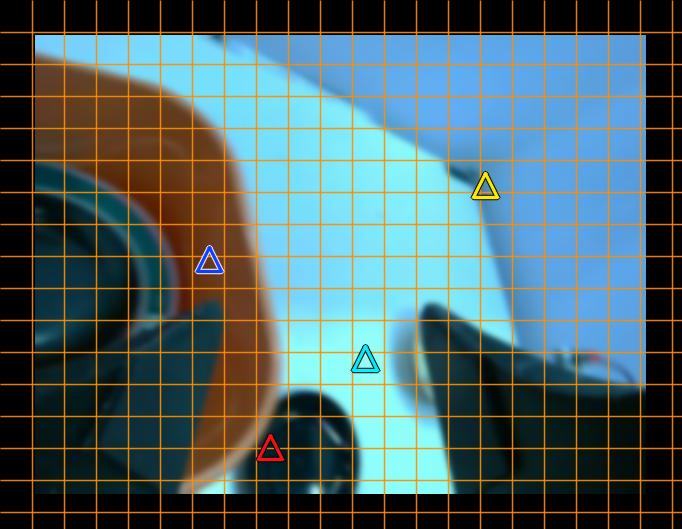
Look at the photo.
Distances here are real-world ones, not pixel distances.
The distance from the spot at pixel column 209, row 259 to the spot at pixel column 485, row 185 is 895 mm.
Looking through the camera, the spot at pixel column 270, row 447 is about 398 mm away.
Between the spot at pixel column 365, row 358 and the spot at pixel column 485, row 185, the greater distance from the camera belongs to the spot at pixel column 485, row 185.
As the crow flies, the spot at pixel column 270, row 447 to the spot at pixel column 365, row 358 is 190 mm.
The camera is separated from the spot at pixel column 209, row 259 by 323 mm.
